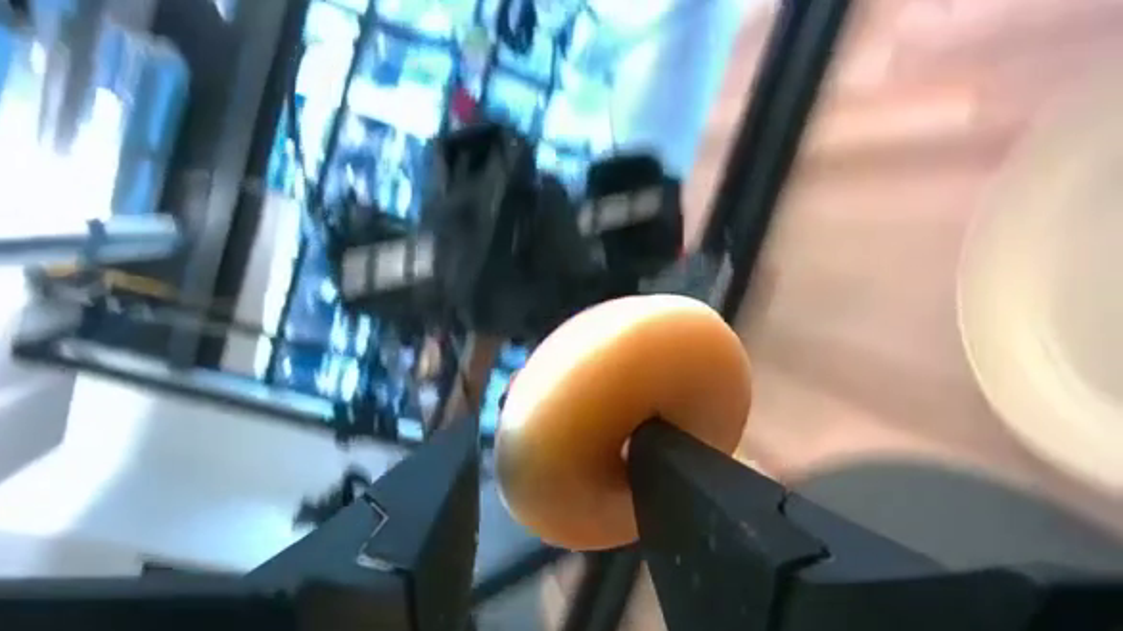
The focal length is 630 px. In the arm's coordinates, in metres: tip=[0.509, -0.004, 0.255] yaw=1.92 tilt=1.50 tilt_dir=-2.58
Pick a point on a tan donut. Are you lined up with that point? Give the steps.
Tan donut: pixel (619, 419)
Spot straight below the gripper: (566, 445)
Gap right in the picture ≈ 0.012 m
Gap up in the picture ≈ -0.004 m
Picture right, in the arm's axes = (cos(yaw), sin(yaw)) = (cos(1.92), sin(1.92)) = (-0.342, 0.940)
Picture up, in the arm's axes = (-sin(yaw), cos(yaw)) = (-0.940, -0.342)
Move = gap right × picture right + gap up × picture up = 0.012 × (-0.342, 0.940) + (-0.004) × (-0.940, -0.342) = (0.000, 0.013) m
Target = tip + move = (0.509, -0.004) + (0.000, 0.013) = (0.509, 0.009) m
Distance to move = √(0.000² + 0.013²) = 0.013 m
Lined up (within 0.02 m)? 0.013 < 0.02, so yes
